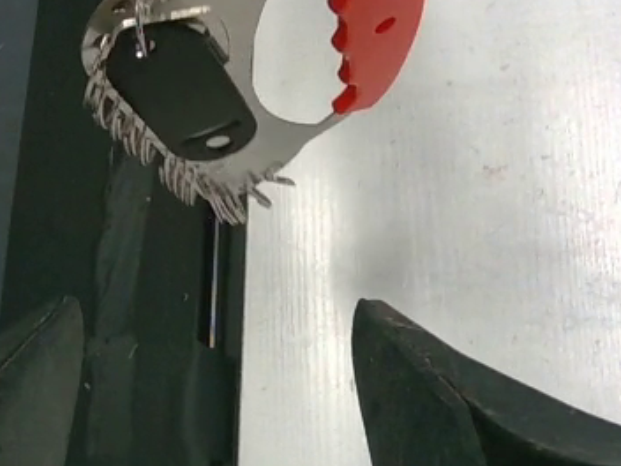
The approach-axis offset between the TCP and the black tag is 29 mm.
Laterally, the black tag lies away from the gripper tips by 5 mm to the left.
